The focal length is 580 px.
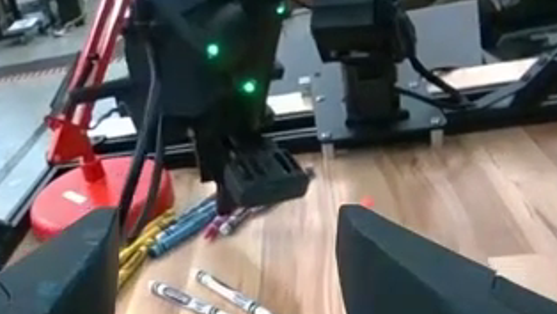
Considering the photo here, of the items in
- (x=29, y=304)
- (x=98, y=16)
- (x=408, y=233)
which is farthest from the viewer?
(x=98, y=16)

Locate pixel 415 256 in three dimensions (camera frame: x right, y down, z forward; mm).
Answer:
(19, 14, 88)

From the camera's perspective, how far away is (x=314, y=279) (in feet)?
1.464

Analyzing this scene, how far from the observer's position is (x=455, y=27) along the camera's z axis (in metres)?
1.571

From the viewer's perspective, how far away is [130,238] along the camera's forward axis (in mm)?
513

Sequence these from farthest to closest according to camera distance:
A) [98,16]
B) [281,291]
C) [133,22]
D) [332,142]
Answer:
[332,142] > [98,16] > [281,291] > [133,22]

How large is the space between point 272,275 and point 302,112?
10.72 inches

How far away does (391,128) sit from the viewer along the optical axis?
23.97 inches

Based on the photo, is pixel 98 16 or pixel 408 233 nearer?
pixel 408 233

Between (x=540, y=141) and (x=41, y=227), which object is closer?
(x=41, y=227)

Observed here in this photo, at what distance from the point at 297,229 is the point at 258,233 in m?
0.034

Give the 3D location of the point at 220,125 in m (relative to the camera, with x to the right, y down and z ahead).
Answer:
(-0.043, -0.024, 0.422)

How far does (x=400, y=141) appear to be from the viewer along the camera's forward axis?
24.30 inches

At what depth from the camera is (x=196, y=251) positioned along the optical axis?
0.497 meters

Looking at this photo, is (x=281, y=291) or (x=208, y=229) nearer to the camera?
(x=281, y=291)

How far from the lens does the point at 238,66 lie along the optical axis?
1.241 ft

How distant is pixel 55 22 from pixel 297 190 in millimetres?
5726

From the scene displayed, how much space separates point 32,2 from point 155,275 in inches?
229.36

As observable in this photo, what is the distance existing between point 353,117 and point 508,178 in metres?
0.160

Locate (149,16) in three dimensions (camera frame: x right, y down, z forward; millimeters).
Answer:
(-75, -82, 327)

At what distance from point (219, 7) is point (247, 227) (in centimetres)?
23.2

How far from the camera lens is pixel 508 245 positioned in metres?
0.455

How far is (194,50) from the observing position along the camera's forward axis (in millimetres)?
324
